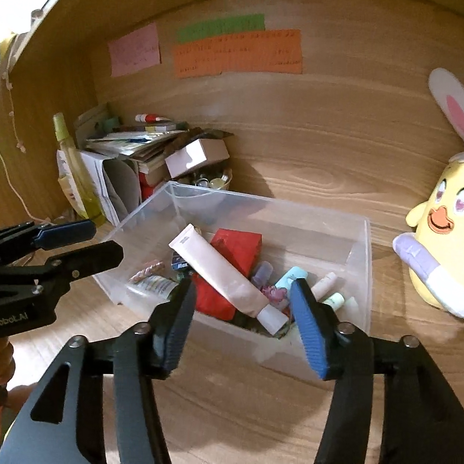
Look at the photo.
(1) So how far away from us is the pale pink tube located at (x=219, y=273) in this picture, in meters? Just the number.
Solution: 0.220
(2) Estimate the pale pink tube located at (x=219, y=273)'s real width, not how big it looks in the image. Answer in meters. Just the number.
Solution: 0.029
